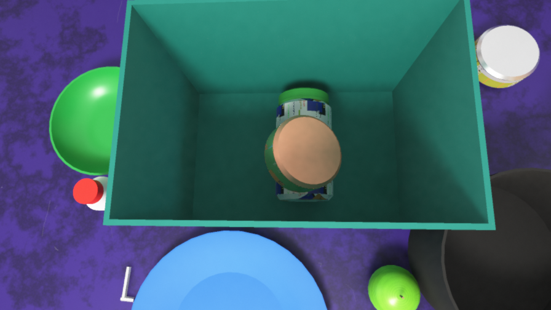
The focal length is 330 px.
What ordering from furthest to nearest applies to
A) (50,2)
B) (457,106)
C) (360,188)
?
(50,2)
(360,188)
(457,106)

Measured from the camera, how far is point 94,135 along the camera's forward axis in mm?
512

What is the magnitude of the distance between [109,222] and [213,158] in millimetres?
237

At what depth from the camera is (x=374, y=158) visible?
0.480 meters

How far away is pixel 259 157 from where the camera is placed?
491mm

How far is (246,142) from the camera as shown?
496 millimetres

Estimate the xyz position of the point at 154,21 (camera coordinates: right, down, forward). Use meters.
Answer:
(-0.118, -0.131, 0.328)

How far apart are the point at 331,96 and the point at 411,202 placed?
190 millimetres

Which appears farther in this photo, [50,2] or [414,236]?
[50,2]

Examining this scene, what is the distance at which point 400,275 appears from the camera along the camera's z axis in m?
0.404

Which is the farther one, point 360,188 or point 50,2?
point 50,2

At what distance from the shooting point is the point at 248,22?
1.076ft

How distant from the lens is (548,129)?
0.476m

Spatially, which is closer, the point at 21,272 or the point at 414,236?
the point at 414,236

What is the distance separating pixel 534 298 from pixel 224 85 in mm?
499

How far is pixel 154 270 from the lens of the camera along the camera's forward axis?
0.452 metres

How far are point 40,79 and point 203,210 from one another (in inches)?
13.64

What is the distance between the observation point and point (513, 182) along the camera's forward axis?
41.8cm

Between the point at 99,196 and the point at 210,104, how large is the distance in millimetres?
201

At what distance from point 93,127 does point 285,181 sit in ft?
1.105

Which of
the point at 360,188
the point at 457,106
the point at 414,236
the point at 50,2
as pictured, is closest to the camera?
the point at 457,106

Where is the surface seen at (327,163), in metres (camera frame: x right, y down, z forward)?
(0.058, 0.010, 0.372)

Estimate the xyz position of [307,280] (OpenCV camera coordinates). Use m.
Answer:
(0.042, 0.164, 0.439)
